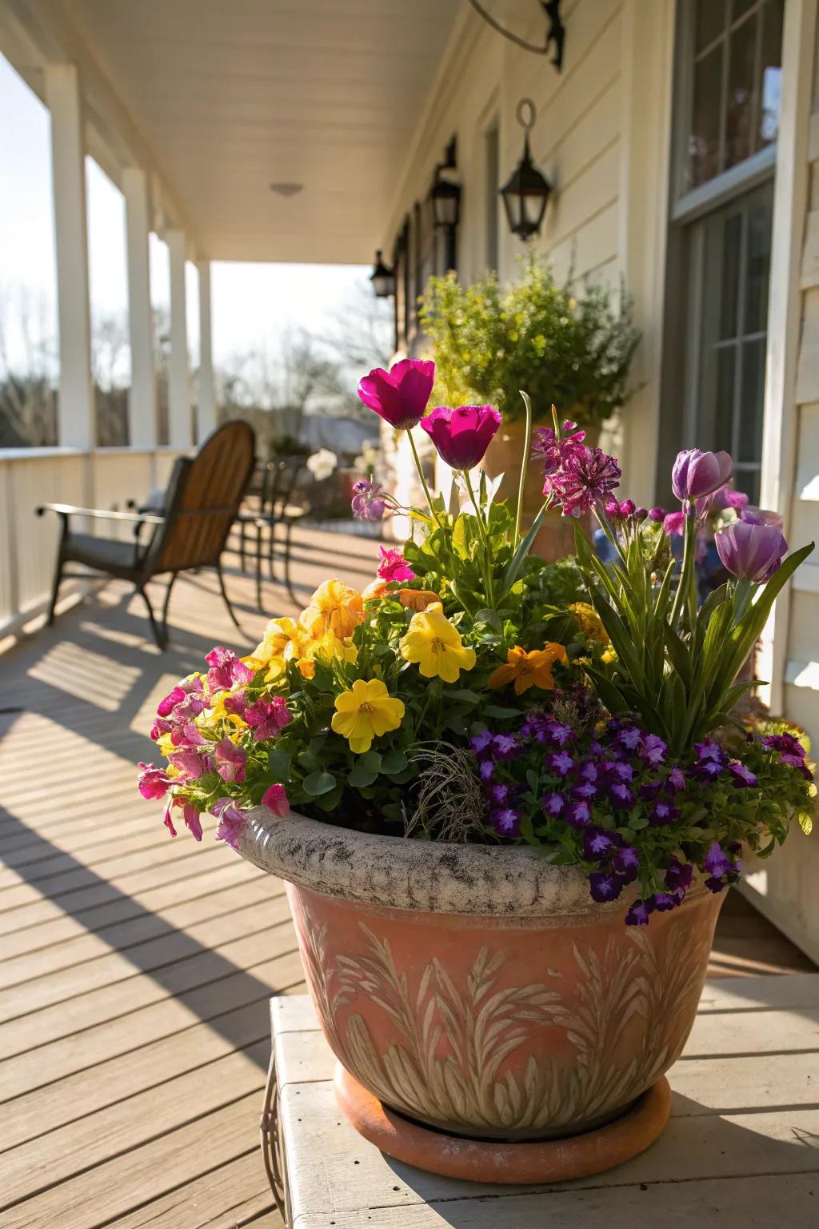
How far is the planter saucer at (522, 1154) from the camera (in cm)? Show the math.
Opposite edges: (340, 1108), (669, 1118)
True size ~ 34.4 cm
Size in the image = sqrt((669 - 340)**2 + (1118 - 1108)**2) = 329 px
Focal length ~ 1010 px
Depth = focal length * true size / size in the image = 1010 * 34.4 / 329 = 105.6 cm
